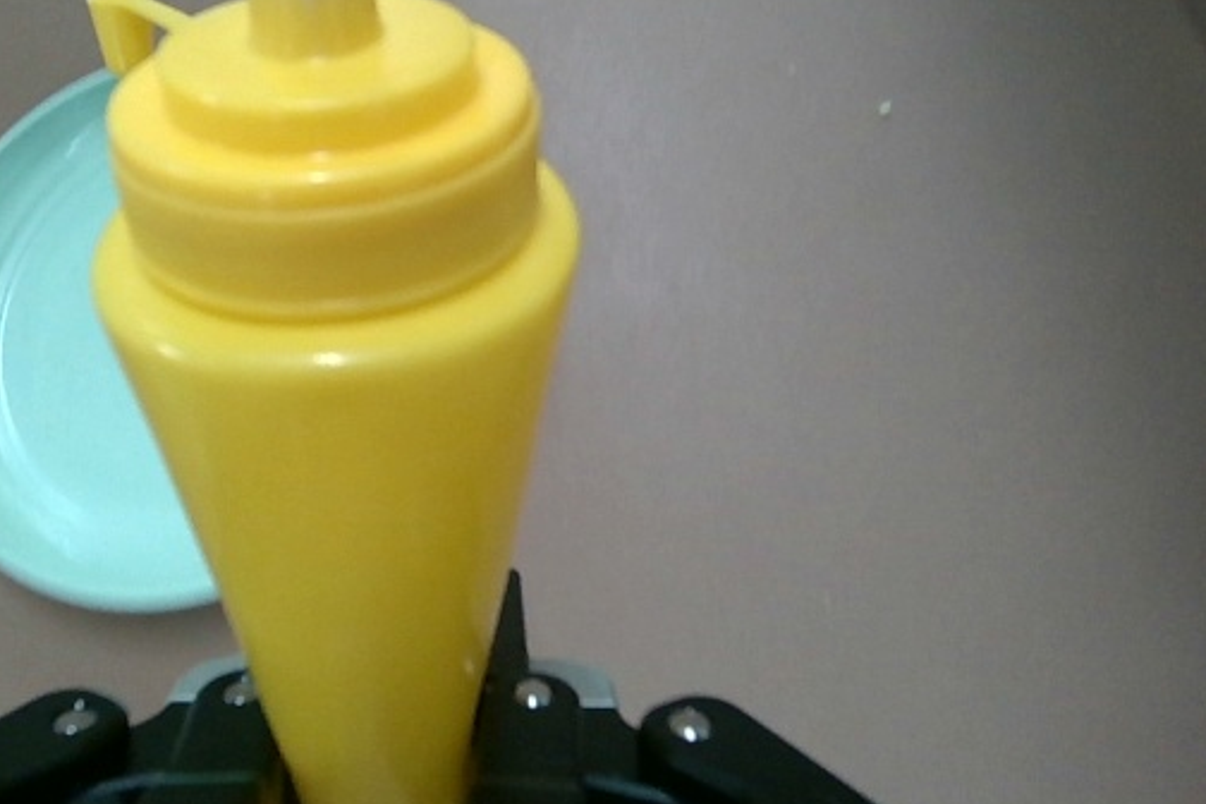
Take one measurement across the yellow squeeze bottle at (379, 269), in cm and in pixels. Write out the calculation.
True size ≈ 3.9 cm
Opposite edges: (127, 371), (566, 194)
Size in the image = √((566 − 127)² + (371 − 194)²) = 473 px
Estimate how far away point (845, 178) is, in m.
0.326
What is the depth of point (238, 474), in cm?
7.3
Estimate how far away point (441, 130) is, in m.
0.069
